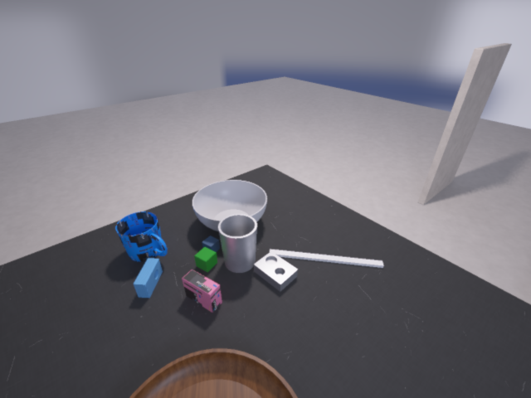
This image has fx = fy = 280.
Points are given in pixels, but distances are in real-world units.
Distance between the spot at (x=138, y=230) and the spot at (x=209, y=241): 163mm
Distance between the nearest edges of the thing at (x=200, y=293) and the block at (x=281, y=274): 91mm
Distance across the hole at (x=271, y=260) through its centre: 24mm
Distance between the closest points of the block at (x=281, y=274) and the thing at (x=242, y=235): 8mm
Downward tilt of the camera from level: 34°
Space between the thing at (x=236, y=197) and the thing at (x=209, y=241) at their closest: 16mm
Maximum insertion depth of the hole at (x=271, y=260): 8mm
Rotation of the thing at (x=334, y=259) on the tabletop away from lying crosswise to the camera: 8°
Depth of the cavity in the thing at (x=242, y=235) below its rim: 89mm
